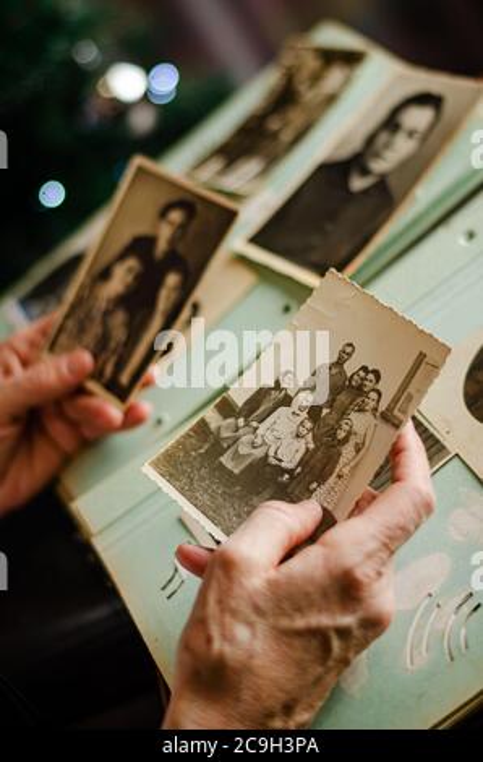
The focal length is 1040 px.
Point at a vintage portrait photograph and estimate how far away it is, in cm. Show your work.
Pixel: (303, 417)
Opposite edges: (183, 508), (417, 329)
Size in pixels = √((417 − 183)² + (508 − 329)²) = 295 px
Physical size ≈ 12.1 cm
Depth = focal length × physical size / size in pixels = 1040 × 12.1 / 295 = 42.7 cm
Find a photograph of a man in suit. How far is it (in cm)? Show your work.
Pixel: (350, 192)
Opposite edges: (287, 258), (441, 98)
Size in pixels = √((441 − 287)² + (258 − 98)²) = 222 px
Physical size ≈ 11.7 cm
Depth = focal length × physical size / size in pixels = 1040 × 11.7 / 222 = 54.8 cm
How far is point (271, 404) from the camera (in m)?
0.44
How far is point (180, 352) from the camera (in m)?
0.55
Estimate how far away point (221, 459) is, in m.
0.44
